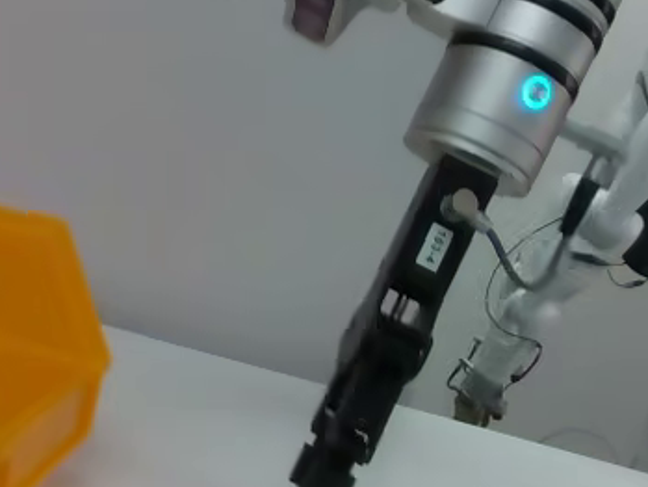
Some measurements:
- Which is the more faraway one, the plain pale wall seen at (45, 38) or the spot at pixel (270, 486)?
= plain pale wall seen at (45, 38)
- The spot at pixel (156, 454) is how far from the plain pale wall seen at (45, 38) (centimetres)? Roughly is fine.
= 34
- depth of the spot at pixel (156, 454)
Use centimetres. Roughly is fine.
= 59
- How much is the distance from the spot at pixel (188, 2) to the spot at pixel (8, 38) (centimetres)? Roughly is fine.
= 13
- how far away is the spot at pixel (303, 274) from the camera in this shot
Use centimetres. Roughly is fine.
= 81
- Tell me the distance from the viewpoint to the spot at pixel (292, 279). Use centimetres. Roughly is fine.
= 81
